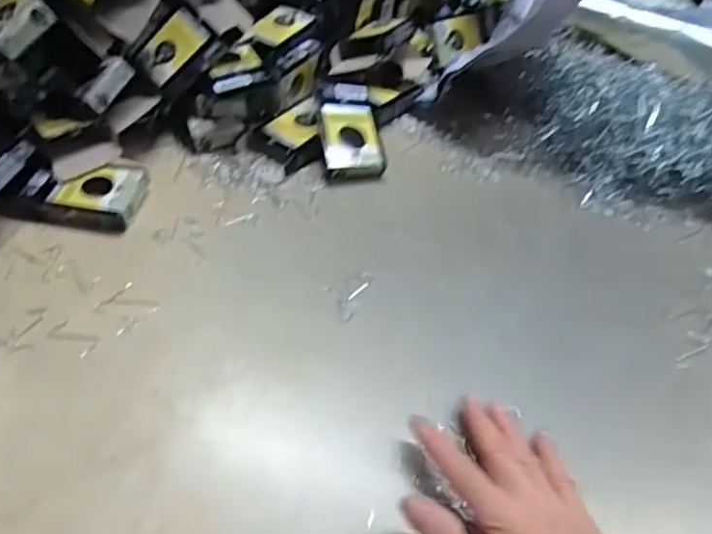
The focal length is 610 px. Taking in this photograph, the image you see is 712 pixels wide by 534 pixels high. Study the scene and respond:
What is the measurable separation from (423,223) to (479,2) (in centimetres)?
36.9

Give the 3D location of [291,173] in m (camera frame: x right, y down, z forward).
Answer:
(-0.058, -0.084, 0.549)

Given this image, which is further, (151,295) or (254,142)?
(254,142)

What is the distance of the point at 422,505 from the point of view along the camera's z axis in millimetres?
327

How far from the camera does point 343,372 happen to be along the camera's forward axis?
0.415 m

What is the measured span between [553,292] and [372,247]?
0.147 m

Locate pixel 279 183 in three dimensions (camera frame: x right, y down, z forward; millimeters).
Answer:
(-68, -74, 543)

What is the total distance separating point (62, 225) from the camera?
494 millimetres

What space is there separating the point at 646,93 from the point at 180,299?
1.435ft

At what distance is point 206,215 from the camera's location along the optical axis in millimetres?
513

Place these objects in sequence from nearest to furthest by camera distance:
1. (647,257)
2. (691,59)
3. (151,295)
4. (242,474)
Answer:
(242,474) < (151,295) < (647,257) < (691,59)

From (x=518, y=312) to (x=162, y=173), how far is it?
33.0cm

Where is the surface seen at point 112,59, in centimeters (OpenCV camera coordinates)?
(-20.6, -17.5, 52.1)

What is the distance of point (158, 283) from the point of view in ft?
1.505

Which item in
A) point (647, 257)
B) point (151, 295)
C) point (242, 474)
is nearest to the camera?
point (242, 474)

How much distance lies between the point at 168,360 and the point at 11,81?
10.62 inches

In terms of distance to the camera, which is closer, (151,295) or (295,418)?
(295,418)

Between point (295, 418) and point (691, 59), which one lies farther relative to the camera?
point (691, 59)

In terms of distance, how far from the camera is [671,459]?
15.38 inches

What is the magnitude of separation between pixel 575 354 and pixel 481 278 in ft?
0.300

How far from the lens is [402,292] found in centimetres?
46.5

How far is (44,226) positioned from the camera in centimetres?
49.1

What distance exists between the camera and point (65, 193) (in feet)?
1.615
